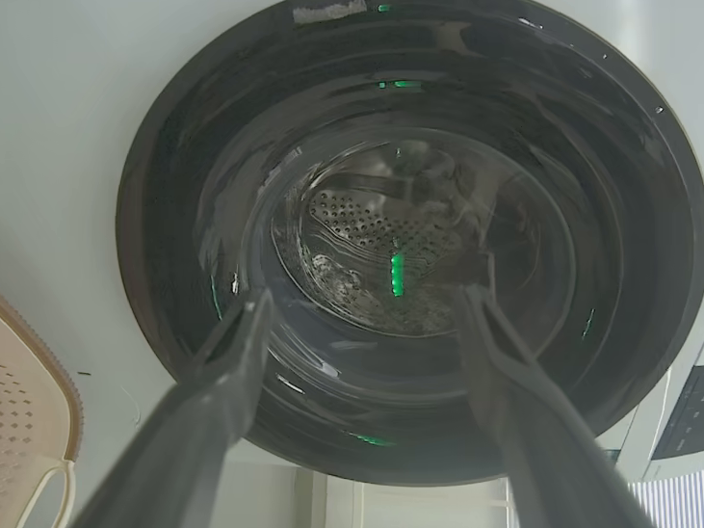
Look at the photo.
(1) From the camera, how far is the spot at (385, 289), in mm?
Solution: ~513 millimeters.
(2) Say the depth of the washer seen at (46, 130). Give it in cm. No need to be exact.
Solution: ~43 centimeters.
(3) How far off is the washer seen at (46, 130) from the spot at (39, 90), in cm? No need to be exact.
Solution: ~4 centimeters.
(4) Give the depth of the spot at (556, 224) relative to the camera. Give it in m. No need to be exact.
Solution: ~0.39 meters.
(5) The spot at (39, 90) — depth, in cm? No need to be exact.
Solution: ~41 centimeters.
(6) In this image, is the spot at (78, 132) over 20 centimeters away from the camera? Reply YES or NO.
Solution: YES.
